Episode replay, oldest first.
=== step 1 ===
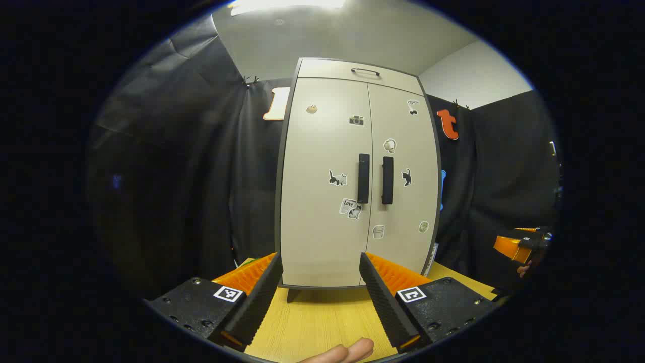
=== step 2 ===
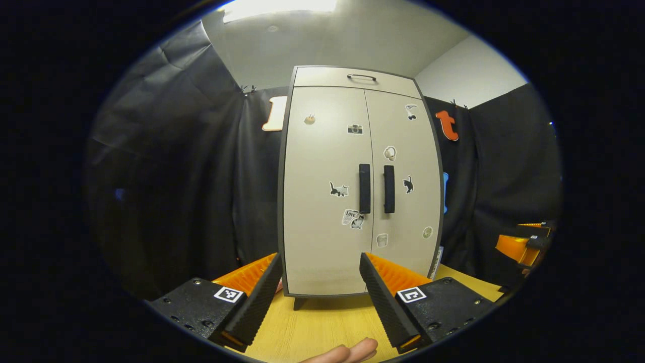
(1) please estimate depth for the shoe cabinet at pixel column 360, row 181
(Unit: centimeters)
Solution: 39.0
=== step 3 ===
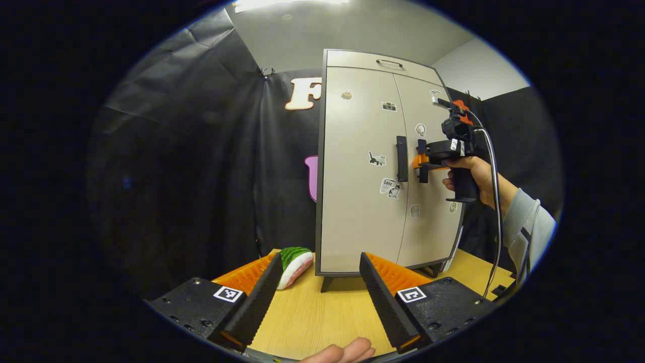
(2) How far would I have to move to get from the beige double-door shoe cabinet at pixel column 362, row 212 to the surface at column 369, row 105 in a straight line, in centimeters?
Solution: 35.5
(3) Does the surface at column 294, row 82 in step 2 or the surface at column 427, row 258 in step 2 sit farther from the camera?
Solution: surface at column 294, row 82 in step 2
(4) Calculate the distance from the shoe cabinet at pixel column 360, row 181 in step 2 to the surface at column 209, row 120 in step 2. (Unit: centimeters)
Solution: 71.8
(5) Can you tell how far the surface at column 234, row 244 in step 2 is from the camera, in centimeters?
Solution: 78.0
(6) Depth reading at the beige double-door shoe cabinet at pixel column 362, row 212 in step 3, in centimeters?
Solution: 42.5
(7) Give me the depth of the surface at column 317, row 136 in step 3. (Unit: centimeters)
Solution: 83.3
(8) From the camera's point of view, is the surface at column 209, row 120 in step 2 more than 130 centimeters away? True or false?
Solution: false
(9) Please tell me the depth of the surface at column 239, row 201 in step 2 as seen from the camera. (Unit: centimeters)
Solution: 81.8
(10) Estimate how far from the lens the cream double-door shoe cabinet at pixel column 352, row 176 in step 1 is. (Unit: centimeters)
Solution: 41.9
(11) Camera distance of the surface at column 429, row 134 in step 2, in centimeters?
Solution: 42.7
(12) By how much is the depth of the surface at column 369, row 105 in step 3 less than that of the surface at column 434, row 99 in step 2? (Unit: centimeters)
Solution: 26.6
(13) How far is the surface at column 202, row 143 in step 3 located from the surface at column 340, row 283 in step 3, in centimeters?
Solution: 77.2
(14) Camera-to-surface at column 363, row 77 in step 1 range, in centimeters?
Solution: 44.2
